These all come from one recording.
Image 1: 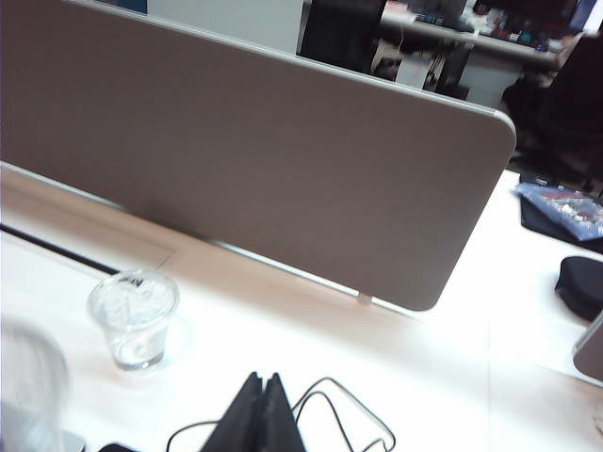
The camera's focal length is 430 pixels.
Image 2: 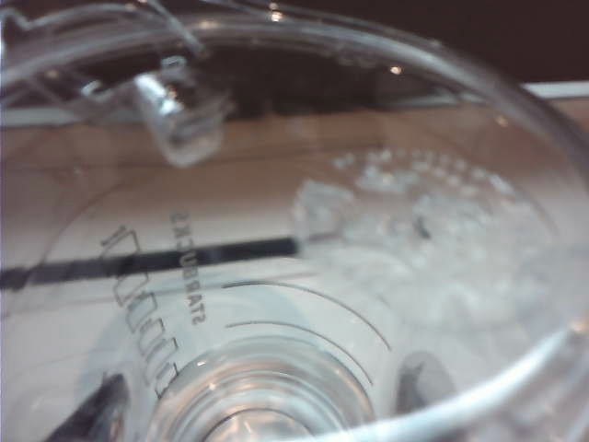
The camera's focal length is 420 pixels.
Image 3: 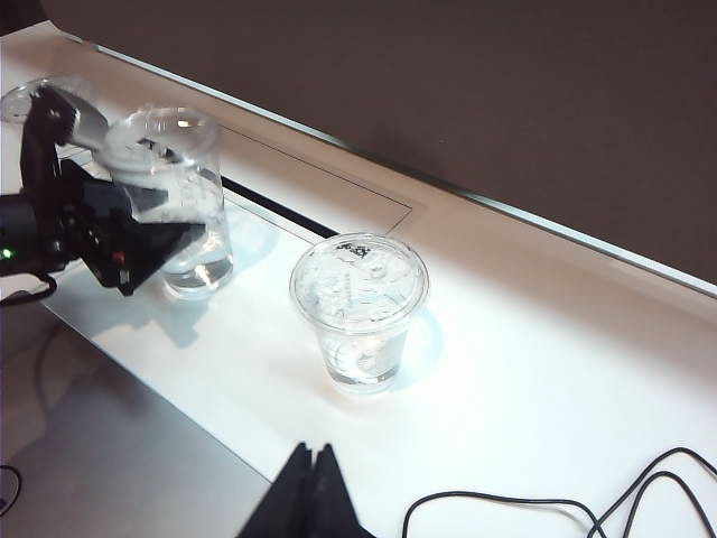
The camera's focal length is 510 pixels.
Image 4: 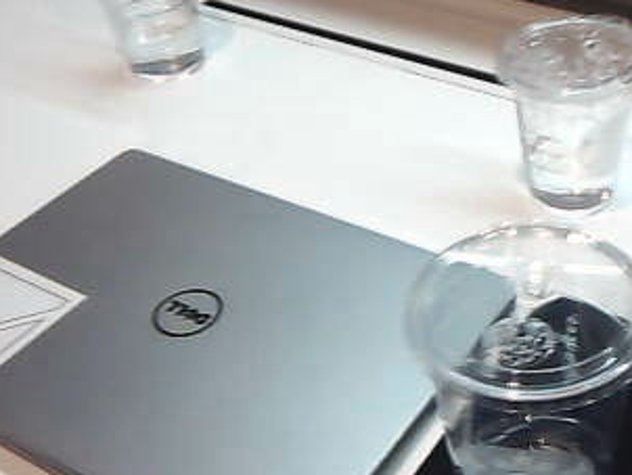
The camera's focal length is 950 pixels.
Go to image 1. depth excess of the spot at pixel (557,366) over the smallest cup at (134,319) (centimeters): 18.9
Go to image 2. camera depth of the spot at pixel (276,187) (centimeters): 27.7
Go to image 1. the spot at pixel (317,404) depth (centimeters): 53.3
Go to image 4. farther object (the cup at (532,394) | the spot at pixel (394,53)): spot at pixel (394,53)
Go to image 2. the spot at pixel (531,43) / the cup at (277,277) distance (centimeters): 27.2
